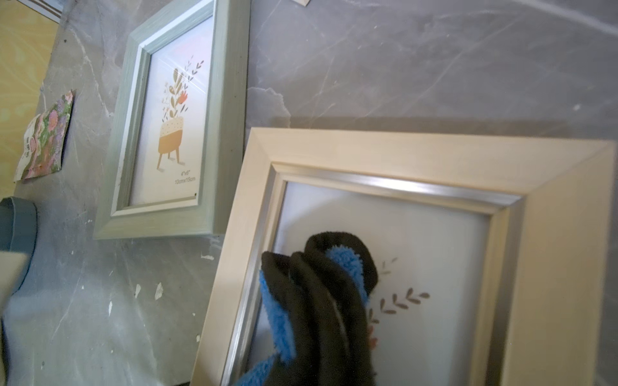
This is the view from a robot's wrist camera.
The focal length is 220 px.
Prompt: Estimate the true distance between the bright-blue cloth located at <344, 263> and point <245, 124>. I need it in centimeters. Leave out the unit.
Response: 11.9

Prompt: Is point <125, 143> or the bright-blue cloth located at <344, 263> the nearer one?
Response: bright-blue cloth located at <344, 263>

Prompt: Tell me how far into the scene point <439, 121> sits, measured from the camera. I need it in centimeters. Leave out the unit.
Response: 10.1

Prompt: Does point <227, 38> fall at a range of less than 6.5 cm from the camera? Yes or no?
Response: No

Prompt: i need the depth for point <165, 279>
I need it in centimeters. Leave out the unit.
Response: 16.6

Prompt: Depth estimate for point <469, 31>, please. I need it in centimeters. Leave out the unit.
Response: 10.2

